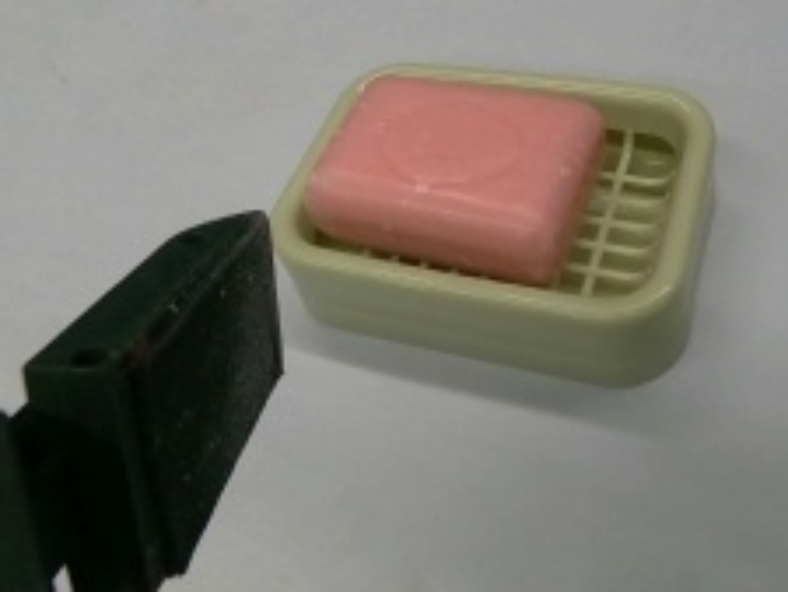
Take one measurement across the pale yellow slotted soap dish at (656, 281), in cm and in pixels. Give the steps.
True size ≈ 12.3 cm
Opposite edges: (292, 178), (702, 249)
Size in pixels = √((702 − 292)² + (249 − 178)²) = 416 px
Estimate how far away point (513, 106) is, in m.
0.218
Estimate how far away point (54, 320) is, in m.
0.257
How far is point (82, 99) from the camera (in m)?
0.329
